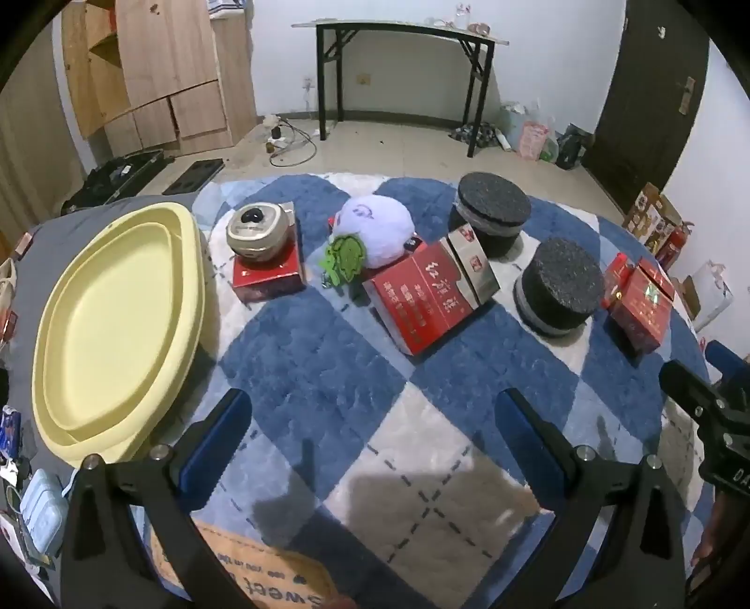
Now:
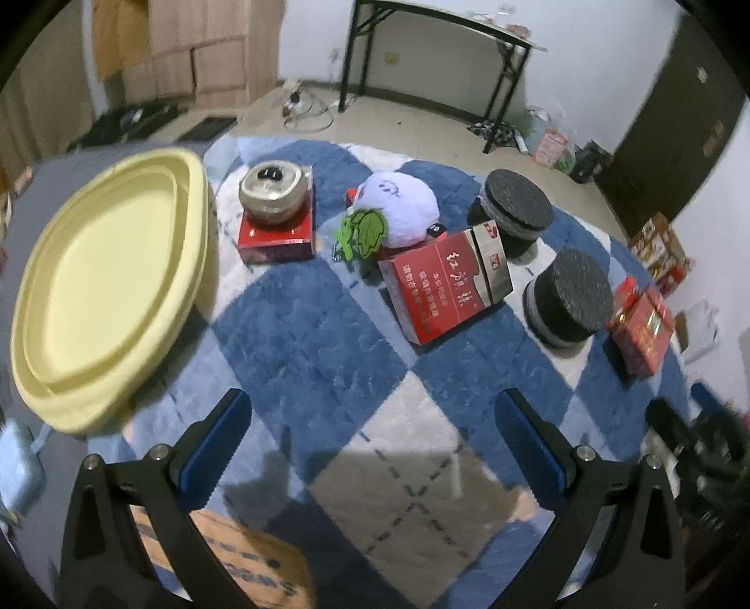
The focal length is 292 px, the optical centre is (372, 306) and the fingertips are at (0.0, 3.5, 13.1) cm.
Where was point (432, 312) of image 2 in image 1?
[419, 322]
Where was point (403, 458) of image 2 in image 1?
[412, 466]
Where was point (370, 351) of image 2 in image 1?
[368, 368]
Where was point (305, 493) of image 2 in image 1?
[322, 509]
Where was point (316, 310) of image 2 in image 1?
[313, 336]
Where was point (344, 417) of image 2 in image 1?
[351, 433]
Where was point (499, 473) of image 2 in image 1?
[510, 471]
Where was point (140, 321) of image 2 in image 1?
[151, 365]
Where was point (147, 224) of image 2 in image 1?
[147, 275]
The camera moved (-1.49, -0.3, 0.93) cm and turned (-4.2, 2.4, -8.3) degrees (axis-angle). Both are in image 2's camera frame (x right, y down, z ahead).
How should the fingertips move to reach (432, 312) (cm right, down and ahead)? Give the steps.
Match in image 1: (419, 322)
Lens distortion: small
With the camera's turn undone = (419, 322) rotated by (4.2, -2.4, 8.3) degrees = (405, 306)
Parallax in x = 405 − 432 = -27 px
Pixels from centre = 405 − 372 = 33 px
Depth = (focal length × move right − pixels from centre × move ahead) ÷ parallax = (292 × (-1.49) − 33 × 0.93) ÷ (-27) = (-435.08 − 30.69) ÷ (-27) = -465.77 ÷ (-27) = 17.3 cm
Right of the camera = (x − centre x) × depth ÷ focal length = (432 − 372) × 17.3 ÷ 292 = 3.6 cm
Down from the camera = (y − centre y) × depth ÷ focal length = (312 − 306) × 17.3 ÷ 292 = 0.4 cm
From the fingertips = (right, down, depth) − fingertips = (3.6, 0.4, 17.3) − (0.0, 3.5, 13.1) = (3.6, -3.1, 4.2) cm
If I closed now, would that point be between the fingertips? no
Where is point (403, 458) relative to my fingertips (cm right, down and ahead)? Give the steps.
Match in image 1: (412, 466)
Lens distortion: large, but it mostly cancels out here
With the camera's turn undone = (412, 466) rotated by (4.2, -2.4, 8.3) degrees = (377, 442)
Parallax in x = 377 − 403 = -26 px
Pixels from centre = 377 − 372 = 5 px
Depth = (focal length × move right − pixels from centre × move ahead) ÷ parallax = (292 × (-1.49) − 5 × 0.93) ÷ (-26) = (-435.08 − 4.65) ÷ (-26) = -439.73 ÷ (-26) = 16.9 cm
Right of the camera ≈ 2.0 cm
Down from the camera ≈ 9.9 cm
From the fingertips = (right, down, depth) − fingertips = (2.0, 9.9, 16.9) − (0.0, 3.5, 13.1) = (2.0, 6.4, 3.8) cm
If I closed now, would that point be between the fingertips? no
